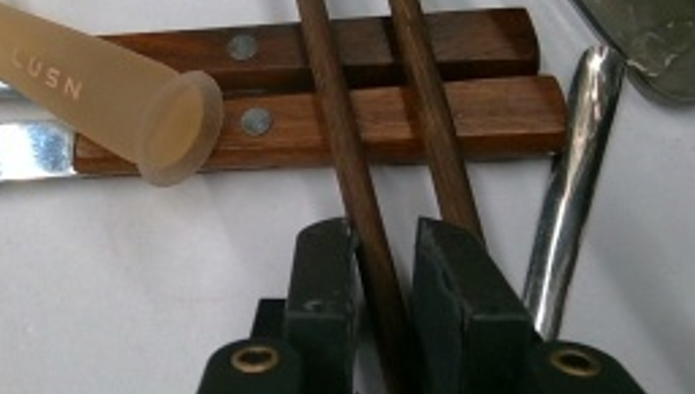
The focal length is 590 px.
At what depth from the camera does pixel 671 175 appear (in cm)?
12.3

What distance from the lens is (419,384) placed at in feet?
0.288

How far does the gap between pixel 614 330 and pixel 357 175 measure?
5.6 cm

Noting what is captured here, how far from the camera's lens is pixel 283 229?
117mm

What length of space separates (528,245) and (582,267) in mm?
11

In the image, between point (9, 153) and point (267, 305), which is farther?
point (9, 153)

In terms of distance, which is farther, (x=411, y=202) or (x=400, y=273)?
(x=411, y=202)

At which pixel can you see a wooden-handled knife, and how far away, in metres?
(359,112), 0.117 metres

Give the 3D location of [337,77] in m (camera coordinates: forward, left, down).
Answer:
(0.118, 0.002, -0.024)

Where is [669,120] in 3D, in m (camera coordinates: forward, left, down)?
(0.129, -0.068, -0.016)

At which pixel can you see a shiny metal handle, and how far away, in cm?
(576,169), 12.2 cm

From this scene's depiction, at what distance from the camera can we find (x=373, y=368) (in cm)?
9.3

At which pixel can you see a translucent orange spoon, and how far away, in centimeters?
(61, 66), 10.2 centimeters

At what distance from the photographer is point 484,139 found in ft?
0.382

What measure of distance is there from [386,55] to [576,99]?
0.042 meters

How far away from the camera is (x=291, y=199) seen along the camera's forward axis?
120 mm

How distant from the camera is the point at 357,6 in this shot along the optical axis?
138 millimetres

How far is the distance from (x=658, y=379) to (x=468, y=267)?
0.173 feet

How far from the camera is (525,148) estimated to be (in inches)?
4.65
